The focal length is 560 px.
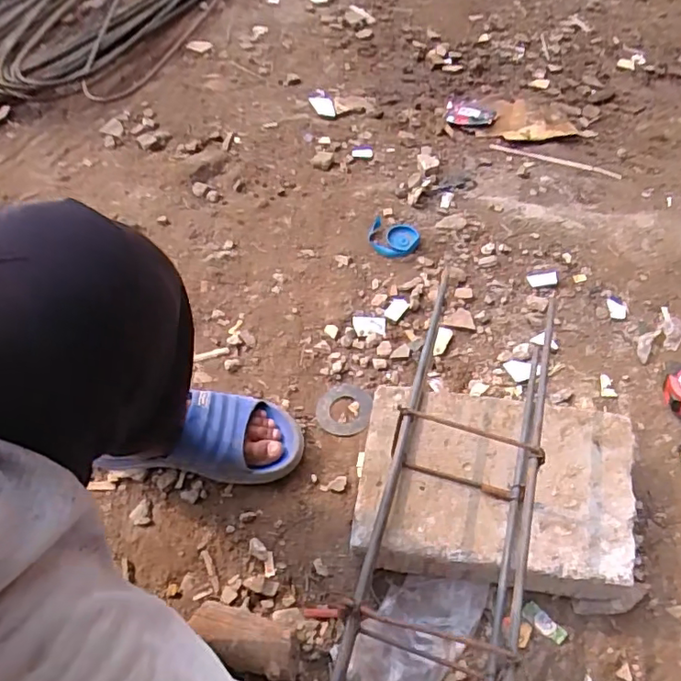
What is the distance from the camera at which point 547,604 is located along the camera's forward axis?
56.2cm

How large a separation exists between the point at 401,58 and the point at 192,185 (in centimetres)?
66.5

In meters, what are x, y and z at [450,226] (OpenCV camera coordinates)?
(0.193, -0.195, 0.968)

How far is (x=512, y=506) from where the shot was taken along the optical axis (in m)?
0.541

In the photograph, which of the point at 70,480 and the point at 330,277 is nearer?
the point at 70,480

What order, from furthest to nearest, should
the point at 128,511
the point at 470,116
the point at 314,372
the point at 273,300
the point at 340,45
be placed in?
1. the point at 340,45
2. the point at 470,116
3. the point at 273,300
4. the point at 314,372
5. the point at 128,511

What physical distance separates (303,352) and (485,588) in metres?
0.399

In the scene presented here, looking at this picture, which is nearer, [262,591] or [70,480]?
[70,480]

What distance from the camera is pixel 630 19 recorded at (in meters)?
1.482

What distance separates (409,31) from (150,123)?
28.08 inches

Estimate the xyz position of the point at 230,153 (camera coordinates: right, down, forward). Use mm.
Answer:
(-200, -346, 1100)

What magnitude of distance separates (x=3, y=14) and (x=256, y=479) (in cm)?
137.1

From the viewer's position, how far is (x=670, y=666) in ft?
1.689

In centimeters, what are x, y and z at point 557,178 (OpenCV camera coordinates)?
(40.3, -29.6, 102.0)

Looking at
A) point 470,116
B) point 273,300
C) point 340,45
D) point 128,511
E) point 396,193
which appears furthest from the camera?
point 340,45

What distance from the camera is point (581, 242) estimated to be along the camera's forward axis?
916 millimetres

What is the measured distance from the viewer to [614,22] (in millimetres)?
1483

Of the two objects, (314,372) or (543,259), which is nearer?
(314,372)

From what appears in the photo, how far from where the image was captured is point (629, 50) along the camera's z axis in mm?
1389

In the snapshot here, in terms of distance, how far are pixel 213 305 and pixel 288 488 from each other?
1.084ft

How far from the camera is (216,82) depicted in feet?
4.064

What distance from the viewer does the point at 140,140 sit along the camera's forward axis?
1125 millimetres

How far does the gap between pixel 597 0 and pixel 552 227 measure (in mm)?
1033
